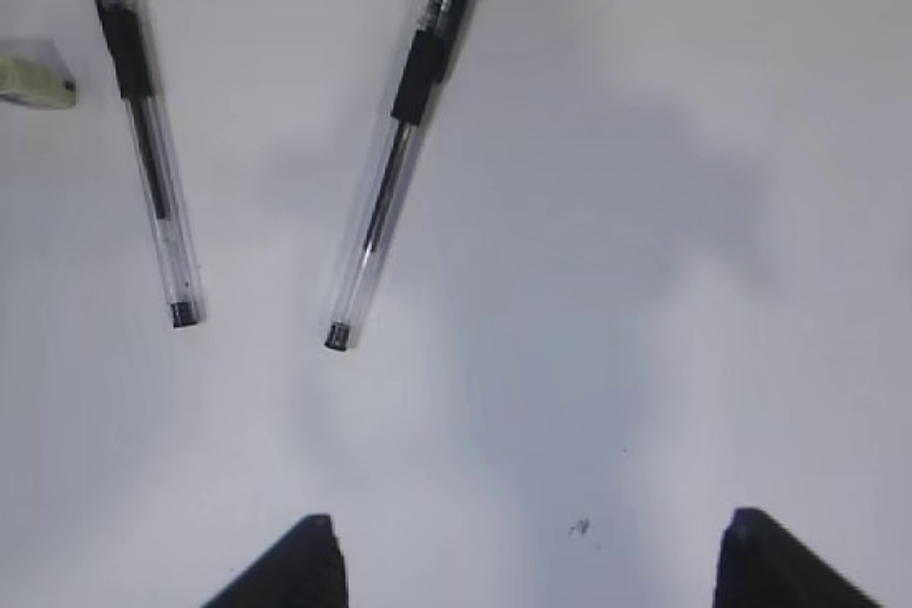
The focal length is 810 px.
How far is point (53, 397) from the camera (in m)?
0.31
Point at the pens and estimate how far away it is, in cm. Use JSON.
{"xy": [144, 159], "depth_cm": 29.5}
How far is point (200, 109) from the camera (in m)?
0.29
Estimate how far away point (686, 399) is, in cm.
27.8
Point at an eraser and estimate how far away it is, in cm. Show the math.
Location: (33, 78)
Endpoints: (31, 107), (41, 65)
Size in the image = √((41 − 31)² + (107 − 65)²) = 43 px
Real size ≈ 1.6 cm
Depth = focal length × real size / size in the image = 810 × 1.6 / 43 = 30.1 cm
